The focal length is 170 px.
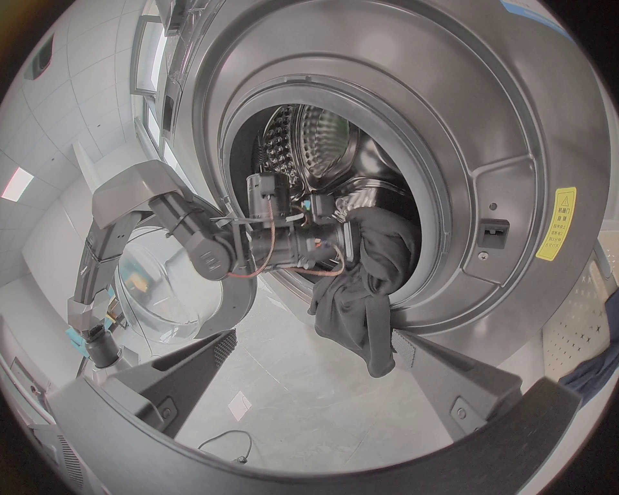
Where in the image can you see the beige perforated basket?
(581, 322)

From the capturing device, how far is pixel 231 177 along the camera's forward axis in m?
0.235

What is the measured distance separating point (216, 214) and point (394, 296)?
34.5 cm

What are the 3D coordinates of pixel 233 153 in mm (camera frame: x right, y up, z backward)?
(-102, 127, -197)

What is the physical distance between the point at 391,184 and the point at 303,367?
577 millimetres

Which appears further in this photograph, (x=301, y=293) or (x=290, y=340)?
(x=290, y=340)

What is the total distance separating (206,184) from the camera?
0.961 ft

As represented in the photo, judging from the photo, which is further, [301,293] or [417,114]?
[301,293]

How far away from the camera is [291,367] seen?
18.23 inches

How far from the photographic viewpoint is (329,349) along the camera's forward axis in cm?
47.8

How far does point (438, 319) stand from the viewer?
15.6 cm

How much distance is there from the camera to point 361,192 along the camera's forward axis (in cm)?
44.3

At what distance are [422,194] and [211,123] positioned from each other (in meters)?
0.265

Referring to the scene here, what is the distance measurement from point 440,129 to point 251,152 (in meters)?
0.248

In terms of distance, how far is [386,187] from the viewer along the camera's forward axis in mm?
387

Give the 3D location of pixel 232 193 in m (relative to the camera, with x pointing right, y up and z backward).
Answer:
(-0.129, 0.090, -0.261)

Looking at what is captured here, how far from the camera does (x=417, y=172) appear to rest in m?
0.090

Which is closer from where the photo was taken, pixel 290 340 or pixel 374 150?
pixel 374 150
